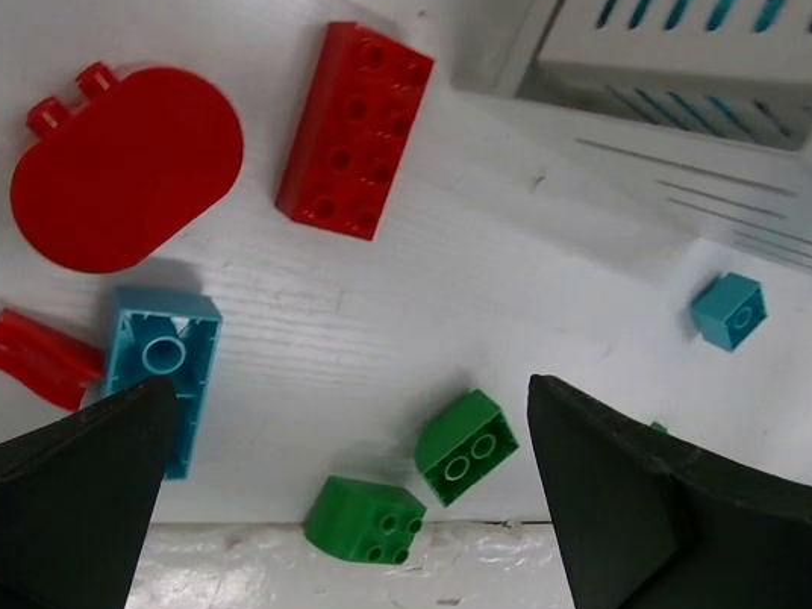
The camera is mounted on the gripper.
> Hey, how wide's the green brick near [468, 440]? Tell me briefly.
To fit around the green brick near [468, 440], the fingers should spread 4.7 centimeters.
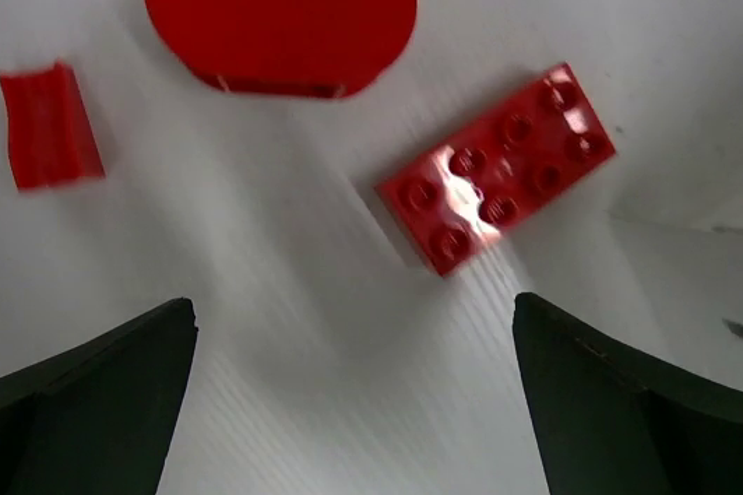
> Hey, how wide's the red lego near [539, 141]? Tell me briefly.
To fit around the red lego near [539, 141], the fingers should spread 3.1 centimeters.
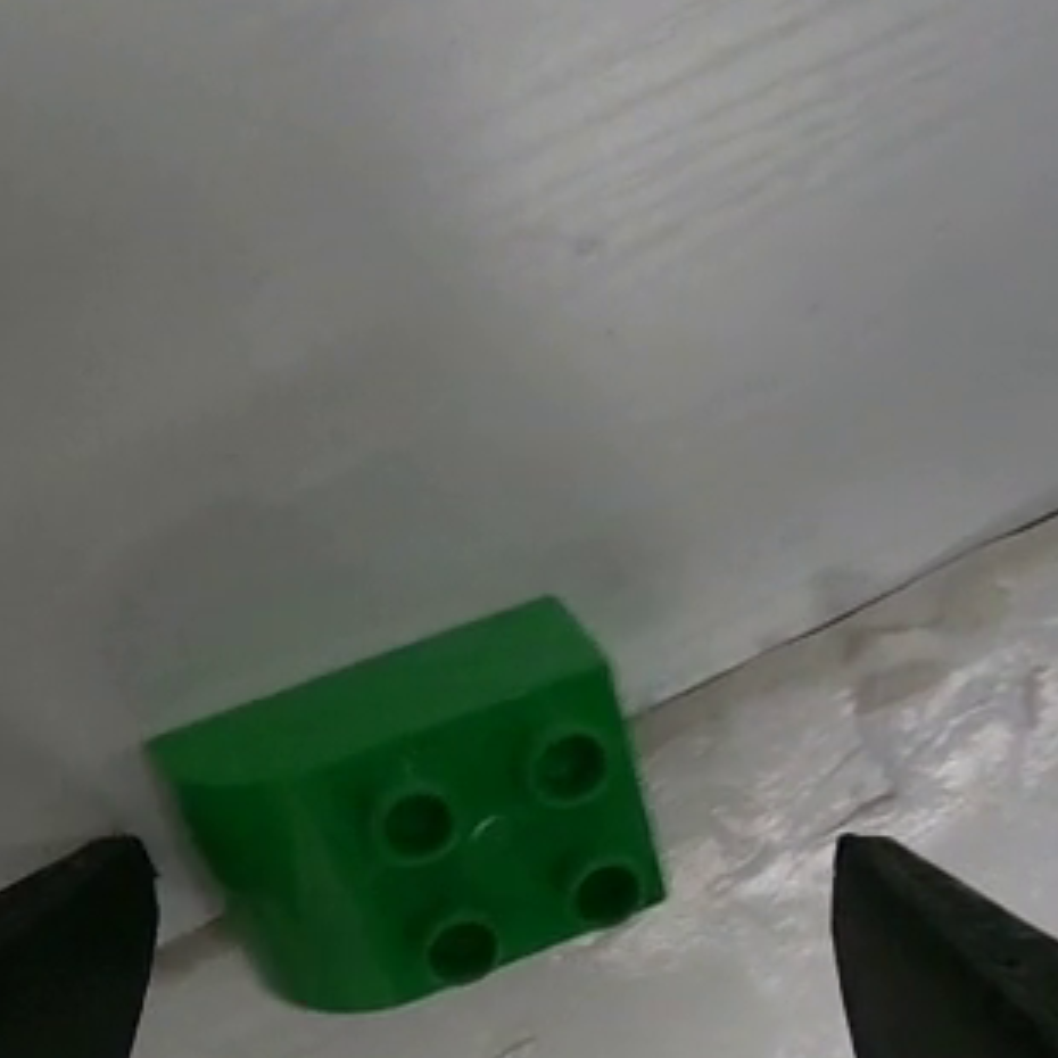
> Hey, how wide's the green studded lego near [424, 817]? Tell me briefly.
To fit around the green studded lego near [424, 817], the fingers should spread 4.6 centimeters.
